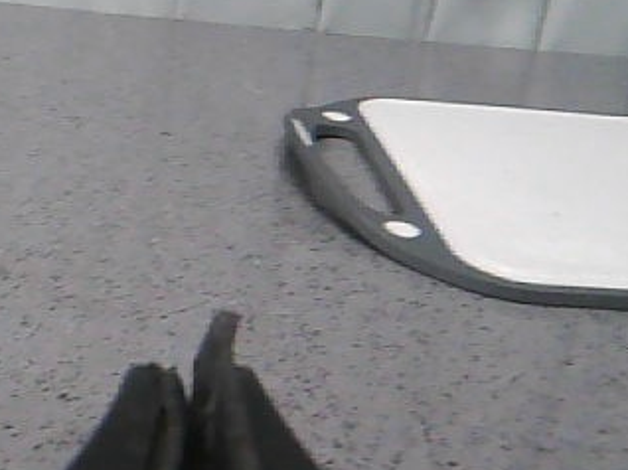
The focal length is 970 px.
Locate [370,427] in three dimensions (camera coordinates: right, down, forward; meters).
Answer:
(0.018, 0.062, 0.316)

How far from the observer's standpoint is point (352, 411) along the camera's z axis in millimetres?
322

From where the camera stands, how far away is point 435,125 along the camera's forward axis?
23.01 inches

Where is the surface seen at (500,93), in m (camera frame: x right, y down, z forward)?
(0.128, -0.098, 0.689)

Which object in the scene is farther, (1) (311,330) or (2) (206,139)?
(2) (206,139)

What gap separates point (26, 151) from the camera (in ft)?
1.55

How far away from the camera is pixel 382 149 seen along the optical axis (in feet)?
1.76

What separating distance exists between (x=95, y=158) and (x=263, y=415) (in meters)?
0.39

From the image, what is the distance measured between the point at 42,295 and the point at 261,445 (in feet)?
0.89

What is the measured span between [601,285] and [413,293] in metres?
0.08

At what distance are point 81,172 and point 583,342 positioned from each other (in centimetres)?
23.6

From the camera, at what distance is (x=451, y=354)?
36.5 centimetres

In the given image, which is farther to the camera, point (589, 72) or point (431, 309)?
point (589, 72)

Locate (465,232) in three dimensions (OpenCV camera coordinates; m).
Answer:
(0.068, -0.001, 0.451)

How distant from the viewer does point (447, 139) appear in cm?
56.5

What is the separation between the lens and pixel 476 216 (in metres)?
0.47

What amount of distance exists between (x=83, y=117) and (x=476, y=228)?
0.728 ft

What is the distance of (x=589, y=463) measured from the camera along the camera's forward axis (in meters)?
0.32

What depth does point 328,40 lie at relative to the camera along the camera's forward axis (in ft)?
2.49

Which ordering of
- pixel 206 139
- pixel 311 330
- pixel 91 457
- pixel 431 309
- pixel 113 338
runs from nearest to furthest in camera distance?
pixel 91 457 < pixel 113 338 < pixel 311 330 < pixel 431 309 < pixel 206 139

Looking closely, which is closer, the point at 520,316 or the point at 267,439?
the point at 267,439

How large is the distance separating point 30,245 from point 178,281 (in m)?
0.06

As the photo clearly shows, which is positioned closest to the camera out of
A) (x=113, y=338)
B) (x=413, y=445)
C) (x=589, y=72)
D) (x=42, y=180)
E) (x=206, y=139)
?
(x=413, y=445)
